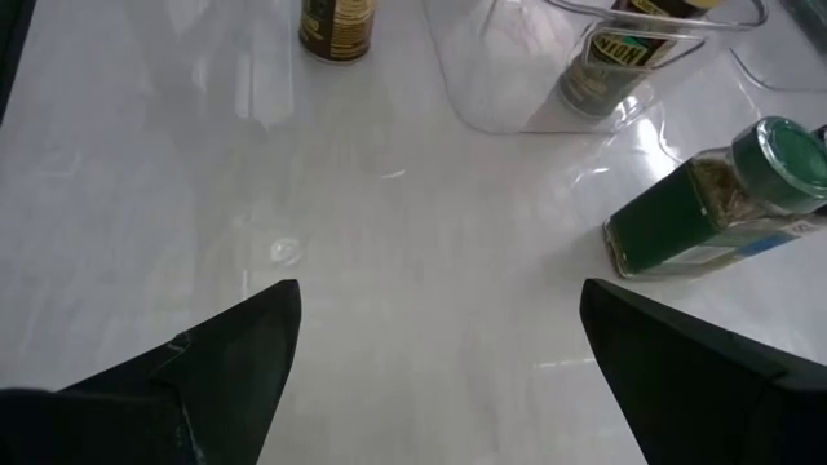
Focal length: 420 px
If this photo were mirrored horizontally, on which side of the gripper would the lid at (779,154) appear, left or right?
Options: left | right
left
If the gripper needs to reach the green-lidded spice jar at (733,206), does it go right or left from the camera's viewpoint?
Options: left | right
right
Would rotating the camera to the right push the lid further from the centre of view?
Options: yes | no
no
